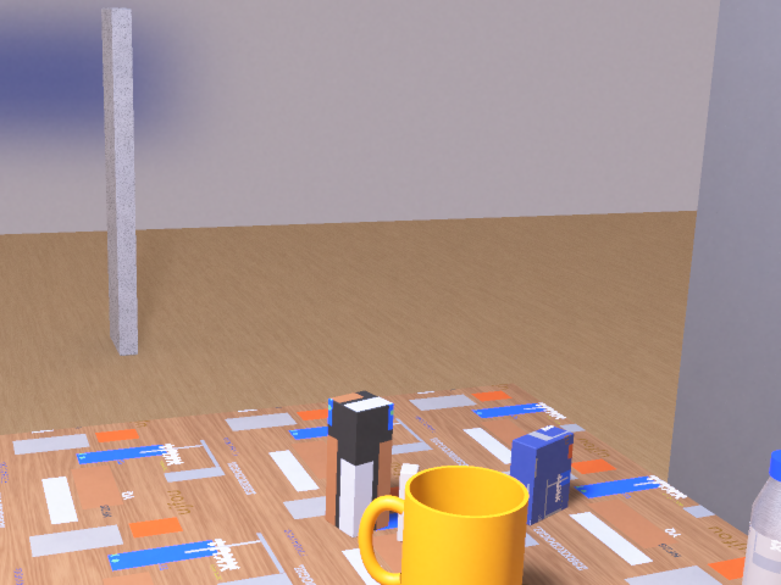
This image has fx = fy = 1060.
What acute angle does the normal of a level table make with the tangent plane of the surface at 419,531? 0 degrees
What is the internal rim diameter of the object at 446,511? 3.0 in
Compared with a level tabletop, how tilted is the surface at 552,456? 90 degrees
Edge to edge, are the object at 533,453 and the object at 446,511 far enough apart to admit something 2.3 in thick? yes
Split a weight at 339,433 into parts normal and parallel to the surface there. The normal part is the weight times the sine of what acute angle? 0 degrees
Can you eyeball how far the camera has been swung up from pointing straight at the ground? 76 degrees
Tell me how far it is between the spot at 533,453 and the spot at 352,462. 5.8 in
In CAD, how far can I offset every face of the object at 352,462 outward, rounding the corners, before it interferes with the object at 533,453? 4.0 in
